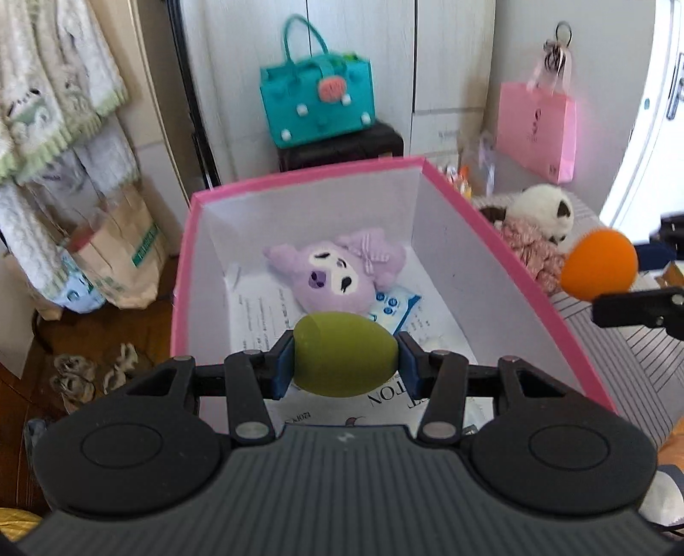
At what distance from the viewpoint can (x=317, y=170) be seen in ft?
0.837

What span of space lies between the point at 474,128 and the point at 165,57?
1231 mm

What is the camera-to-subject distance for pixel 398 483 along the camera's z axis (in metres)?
0.044

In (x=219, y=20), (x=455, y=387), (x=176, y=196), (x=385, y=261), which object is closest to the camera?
(x=455, y=387)

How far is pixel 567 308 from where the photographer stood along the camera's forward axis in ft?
0.922

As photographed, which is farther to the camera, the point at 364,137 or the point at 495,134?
the point at 495,134

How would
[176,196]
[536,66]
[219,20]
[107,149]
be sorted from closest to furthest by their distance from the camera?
[219,20], [536,66], [107,149], [176,196]

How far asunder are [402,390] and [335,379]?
0.325ft

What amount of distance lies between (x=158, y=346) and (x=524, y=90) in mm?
1501

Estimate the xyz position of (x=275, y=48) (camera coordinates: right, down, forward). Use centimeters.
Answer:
(-20.1, -62.7, 75.9)

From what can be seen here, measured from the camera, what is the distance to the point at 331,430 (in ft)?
0.197

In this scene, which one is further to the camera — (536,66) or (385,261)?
(536,66)

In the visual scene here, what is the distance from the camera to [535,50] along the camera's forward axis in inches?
29.36

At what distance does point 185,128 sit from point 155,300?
67.9cm

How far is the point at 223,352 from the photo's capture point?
23.0 cm

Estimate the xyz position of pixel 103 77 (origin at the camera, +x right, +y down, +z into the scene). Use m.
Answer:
(-0.676, -0.524, 0.585)

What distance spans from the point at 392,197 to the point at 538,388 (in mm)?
232

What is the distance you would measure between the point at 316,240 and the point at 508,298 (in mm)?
178

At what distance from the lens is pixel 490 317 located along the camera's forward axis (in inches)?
8.60

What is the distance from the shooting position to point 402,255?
0.923 feet

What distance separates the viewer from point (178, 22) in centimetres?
60.7

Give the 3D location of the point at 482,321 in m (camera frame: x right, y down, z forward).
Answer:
(0.107, 0.044, 0.228)

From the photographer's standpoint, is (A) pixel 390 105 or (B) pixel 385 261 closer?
(B) pixel 385 261
